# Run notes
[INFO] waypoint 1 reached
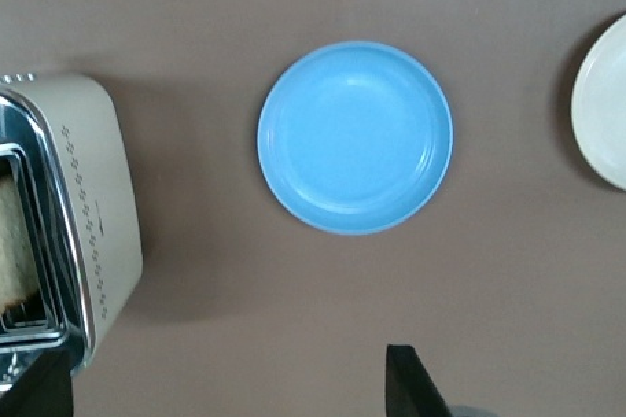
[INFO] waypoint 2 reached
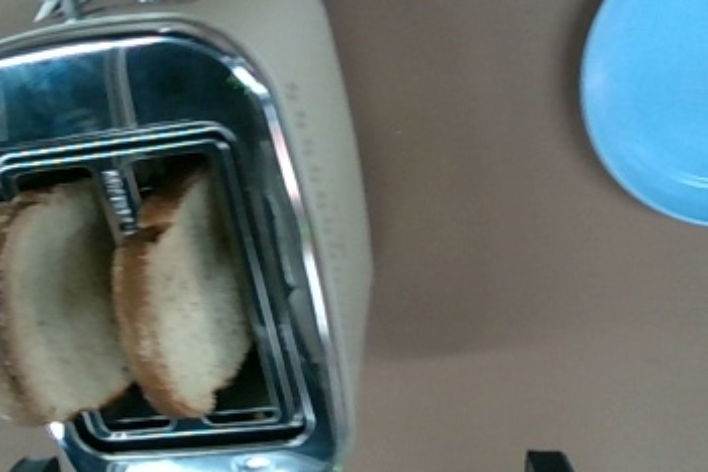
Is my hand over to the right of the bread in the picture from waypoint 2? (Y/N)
Y

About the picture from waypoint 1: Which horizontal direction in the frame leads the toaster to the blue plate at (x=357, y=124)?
right

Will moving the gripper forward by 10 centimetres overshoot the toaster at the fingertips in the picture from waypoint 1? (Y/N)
N

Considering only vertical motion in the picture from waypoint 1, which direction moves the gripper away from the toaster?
down

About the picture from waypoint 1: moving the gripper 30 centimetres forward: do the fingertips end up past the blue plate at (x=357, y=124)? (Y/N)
N

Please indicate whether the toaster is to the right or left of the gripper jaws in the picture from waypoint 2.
left

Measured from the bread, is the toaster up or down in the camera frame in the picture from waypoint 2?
up

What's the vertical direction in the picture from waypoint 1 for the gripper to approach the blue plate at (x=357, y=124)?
up

